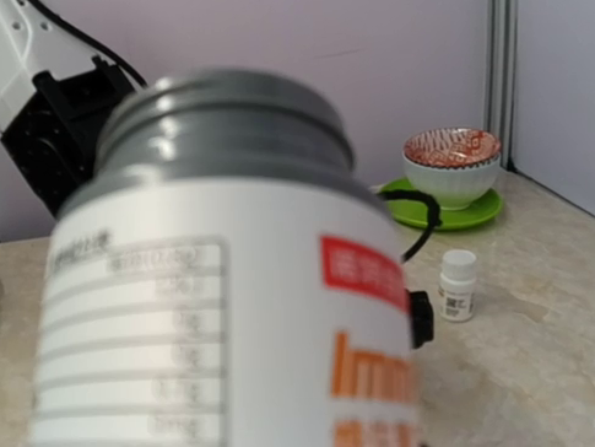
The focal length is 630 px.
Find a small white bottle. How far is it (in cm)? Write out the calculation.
Position in the image: (456, 283)
Endpoints: (439, 286), (475, 286)
Size in the image = 475 - 439 = 36 px
Physical size ≈ 3.1 cm
Distance = focal length × physical size / size in the image = 630 × 3.1 / 36 = 54.2 cm
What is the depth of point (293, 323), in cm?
6.3
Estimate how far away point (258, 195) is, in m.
0.069
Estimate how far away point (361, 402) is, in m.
0.062
